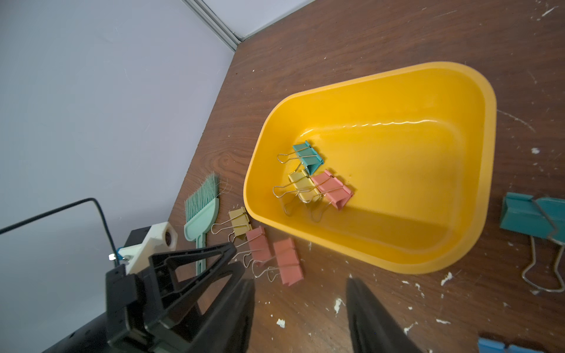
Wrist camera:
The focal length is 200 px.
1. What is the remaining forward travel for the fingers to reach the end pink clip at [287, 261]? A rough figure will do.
0.13 metres
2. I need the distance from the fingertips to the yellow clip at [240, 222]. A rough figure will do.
0.26 metres
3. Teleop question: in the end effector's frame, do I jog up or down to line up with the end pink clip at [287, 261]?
down
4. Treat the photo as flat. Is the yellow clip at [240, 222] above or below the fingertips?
above
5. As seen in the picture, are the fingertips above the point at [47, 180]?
no
